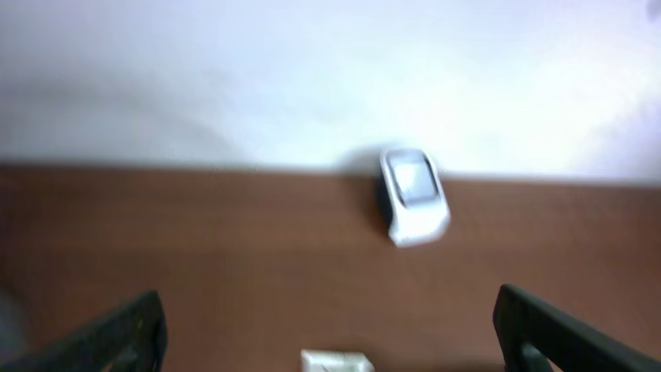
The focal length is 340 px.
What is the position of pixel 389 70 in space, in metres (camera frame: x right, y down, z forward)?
(0.079, -0.157, 0.453)

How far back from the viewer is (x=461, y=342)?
0.447 metres

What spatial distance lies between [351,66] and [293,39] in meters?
0.084

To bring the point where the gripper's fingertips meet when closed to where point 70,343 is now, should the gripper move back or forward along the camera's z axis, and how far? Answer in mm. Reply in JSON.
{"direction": "back", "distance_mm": 28}

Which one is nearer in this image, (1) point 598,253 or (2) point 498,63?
(2) point 498,63

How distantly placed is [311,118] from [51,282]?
0.391 meters

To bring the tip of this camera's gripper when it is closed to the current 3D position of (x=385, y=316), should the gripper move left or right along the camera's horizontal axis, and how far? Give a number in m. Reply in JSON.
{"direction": "right", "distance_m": 0.074}

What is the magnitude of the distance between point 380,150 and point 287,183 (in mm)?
167

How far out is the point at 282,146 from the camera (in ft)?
1.790

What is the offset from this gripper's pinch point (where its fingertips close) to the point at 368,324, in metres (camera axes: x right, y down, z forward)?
(0.049, 0.147, 0.343)

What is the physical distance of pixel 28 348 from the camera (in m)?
0.355

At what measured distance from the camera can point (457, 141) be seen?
57.6 centimetres

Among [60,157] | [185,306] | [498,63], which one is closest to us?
[185,306]

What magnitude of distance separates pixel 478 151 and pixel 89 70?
602 millimetres

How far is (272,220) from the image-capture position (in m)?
0.506

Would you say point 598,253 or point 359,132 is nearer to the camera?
point 359,132

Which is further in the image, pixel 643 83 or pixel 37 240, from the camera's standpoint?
pixel 643 83

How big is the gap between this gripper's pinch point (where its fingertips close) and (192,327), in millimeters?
370

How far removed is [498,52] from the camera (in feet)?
1.465

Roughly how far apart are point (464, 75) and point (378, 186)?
204 millimetres

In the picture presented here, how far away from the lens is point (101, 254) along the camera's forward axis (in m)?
0.428

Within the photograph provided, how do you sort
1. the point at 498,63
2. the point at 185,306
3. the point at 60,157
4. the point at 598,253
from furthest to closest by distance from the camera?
the point at 598,253
the point at 60,157
the point at 498,63
the point at 185,306

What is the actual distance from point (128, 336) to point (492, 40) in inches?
19.33

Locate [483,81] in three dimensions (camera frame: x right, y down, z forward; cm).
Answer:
(22.0, -15.3, 48.2)

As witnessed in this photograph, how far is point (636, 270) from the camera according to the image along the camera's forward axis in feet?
1.908

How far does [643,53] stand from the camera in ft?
1.542

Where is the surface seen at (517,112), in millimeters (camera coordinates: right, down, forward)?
(301, -121, 537)
